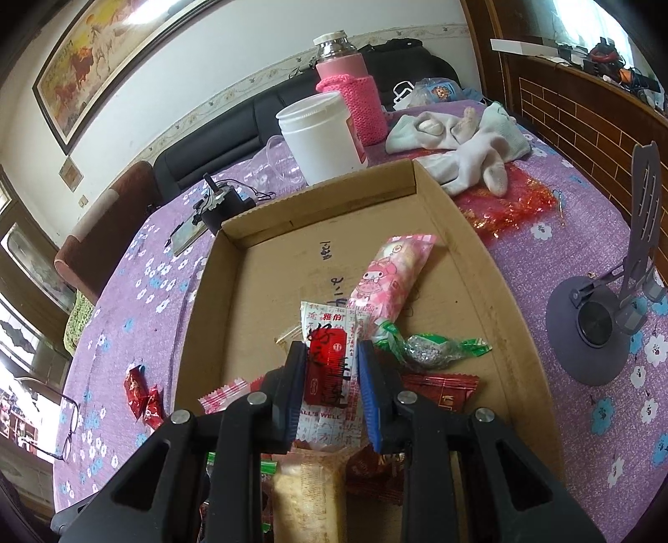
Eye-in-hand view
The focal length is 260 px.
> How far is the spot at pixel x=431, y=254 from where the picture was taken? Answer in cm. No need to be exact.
roughly 18 centimetres
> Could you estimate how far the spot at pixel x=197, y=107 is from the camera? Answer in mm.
roughly 1178 millimetres
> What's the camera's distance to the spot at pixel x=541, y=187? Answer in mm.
roughly 160 millimetres
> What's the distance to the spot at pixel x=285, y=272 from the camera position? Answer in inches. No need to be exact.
roughly 9 inches
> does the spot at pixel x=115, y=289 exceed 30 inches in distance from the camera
no
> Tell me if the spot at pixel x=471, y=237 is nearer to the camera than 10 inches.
yes
